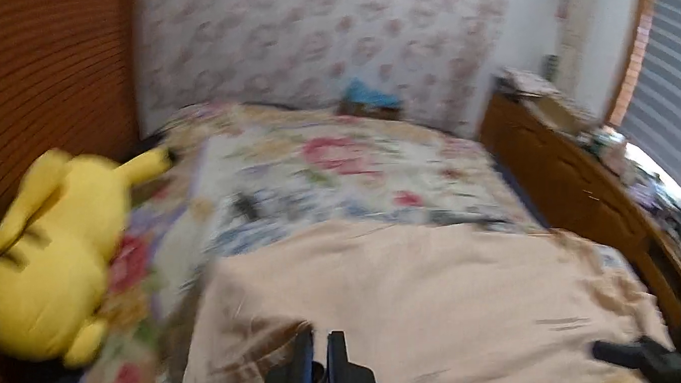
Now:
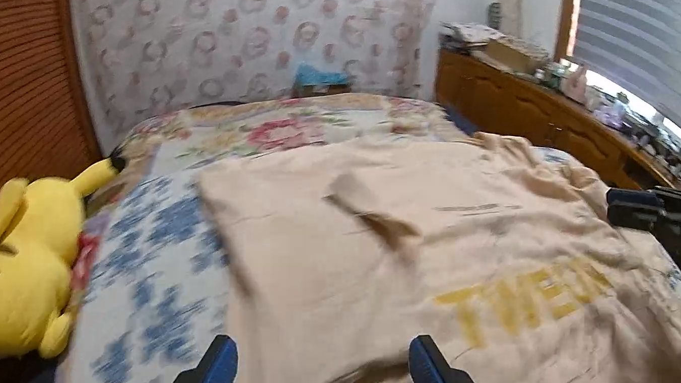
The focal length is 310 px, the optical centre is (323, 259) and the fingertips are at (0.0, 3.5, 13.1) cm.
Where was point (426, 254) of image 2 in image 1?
[523, 369]
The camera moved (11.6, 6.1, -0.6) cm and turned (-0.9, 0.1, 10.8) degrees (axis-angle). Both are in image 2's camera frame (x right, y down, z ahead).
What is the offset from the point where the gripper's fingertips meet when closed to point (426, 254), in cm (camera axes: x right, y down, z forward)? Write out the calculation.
Match in image 1: (523, 369)
Lens distortion: too large to triangulate
Depth: about 22.0 cm
Right of the camera: about 7.6 cm
Down from the camera: about -0.4 cm
Offset = (right, down, depth) - fingertips = (7.6, -0.4, 22.0) - (0.0, 3.5, 13.1) = (7.6, -3.9, 8.9) cm
Between the fingers? no
